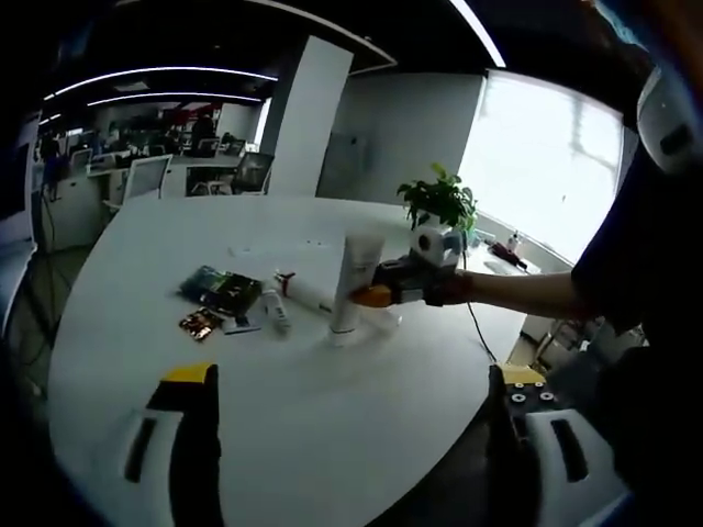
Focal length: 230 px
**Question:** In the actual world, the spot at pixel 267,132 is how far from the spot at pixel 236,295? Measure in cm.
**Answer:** 304.4

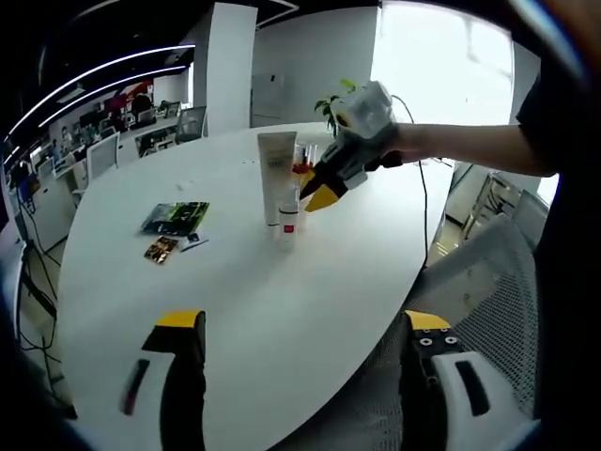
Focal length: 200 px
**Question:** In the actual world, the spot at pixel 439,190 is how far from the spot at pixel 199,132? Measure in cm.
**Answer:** 213.4

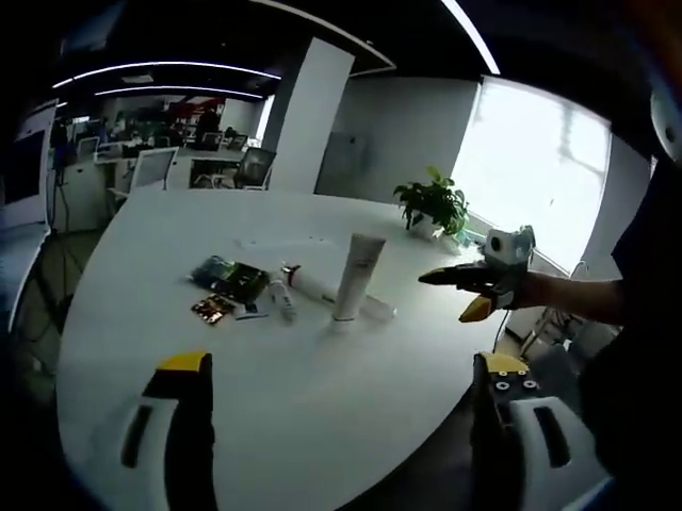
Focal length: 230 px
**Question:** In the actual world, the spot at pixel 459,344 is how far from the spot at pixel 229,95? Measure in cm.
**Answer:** 650.0

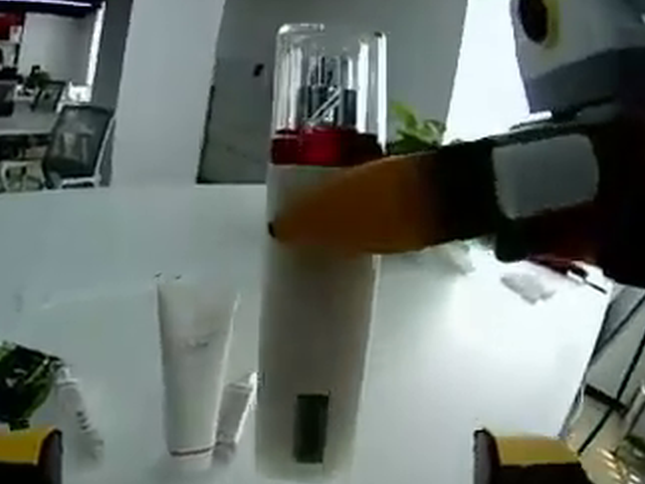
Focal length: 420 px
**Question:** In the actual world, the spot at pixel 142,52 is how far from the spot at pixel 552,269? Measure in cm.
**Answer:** 271.6

